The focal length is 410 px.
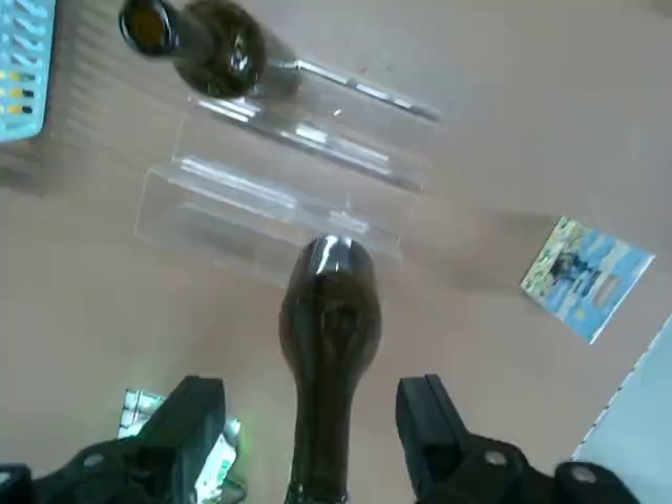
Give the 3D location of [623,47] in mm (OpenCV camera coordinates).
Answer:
(358, -263, 508)

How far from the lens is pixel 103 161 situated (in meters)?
0.558

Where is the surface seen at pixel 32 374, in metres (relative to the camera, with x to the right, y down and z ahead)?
(-0.511, 0.196, 0.669)

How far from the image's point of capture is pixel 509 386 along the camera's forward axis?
670 mm

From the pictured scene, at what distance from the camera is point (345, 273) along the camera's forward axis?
34.5 cm

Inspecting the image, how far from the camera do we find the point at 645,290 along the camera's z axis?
0.614m

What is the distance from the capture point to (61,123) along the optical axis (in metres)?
0.542

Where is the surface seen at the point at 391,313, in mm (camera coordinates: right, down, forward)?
(80, 88, 628)

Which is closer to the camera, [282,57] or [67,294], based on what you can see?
[282,57]

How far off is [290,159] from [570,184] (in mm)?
391

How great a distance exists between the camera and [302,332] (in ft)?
0.950

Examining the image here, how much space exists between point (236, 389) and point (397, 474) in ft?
1.086

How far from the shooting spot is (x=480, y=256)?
23.55 inches

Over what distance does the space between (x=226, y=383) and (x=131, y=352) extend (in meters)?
0.160

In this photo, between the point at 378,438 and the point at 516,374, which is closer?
the point at 516,374

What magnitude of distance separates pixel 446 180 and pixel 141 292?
0.484m

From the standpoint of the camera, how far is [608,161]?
1.814ft

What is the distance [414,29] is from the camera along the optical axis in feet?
1.652

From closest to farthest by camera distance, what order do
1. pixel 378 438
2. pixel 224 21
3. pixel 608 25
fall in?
pixel 224 21 < pixel 608 25 < pixel 378 438

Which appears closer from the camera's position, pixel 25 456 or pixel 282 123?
pixel 282 123

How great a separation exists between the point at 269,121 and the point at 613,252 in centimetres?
45.9

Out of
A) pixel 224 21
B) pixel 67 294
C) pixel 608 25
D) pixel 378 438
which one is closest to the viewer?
pixel 224 21

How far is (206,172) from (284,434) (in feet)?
1.500
